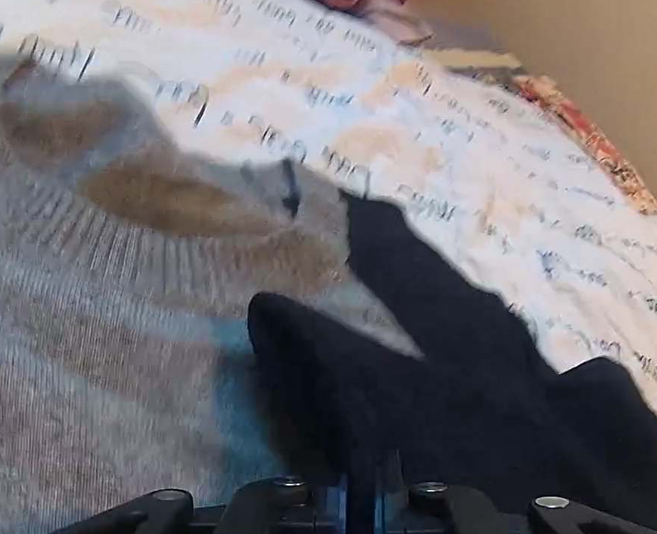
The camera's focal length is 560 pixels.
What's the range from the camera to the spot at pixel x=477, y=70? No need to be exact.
Approx. 94 cm
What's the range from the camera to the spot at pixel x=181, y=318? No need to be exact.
Approx. 17 cm
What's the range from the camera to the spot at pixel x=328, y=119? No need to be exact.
Approx. 32 cm
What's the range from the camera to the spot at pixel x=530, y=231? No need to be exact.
Approx. 40 cm
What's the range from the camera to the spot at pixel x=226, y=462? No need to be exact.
Approx. 15 cm
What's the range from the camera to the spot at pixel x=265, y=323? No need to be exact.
Approx. 17 cm
